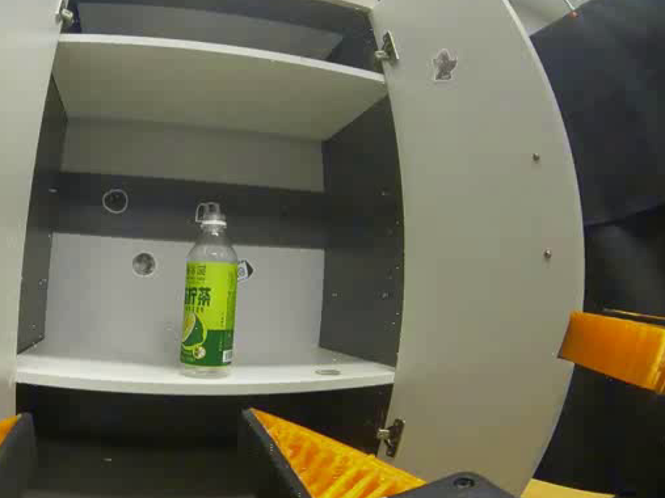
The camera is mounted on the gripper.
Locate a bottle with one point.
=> 209,292
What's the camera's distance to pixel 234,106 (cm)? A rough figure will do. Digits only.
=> 60
